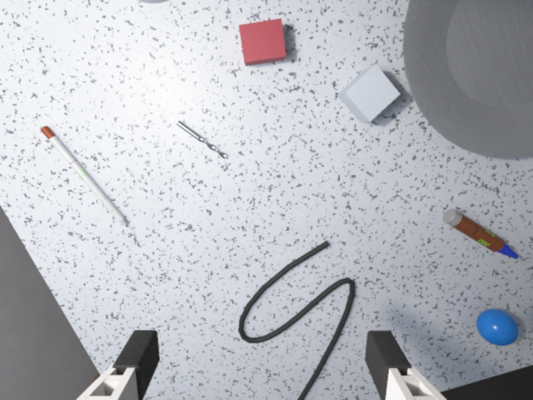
From the camera's perspective on the wrist, up or down to point at the drill bit? up
After going 10 cm forward, am I still short of the plate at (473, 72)? Answer yes or no. Yes
The ball, left or right of the fingertips, and how much? (Unit: centimetres) Count right as positive. 25.6
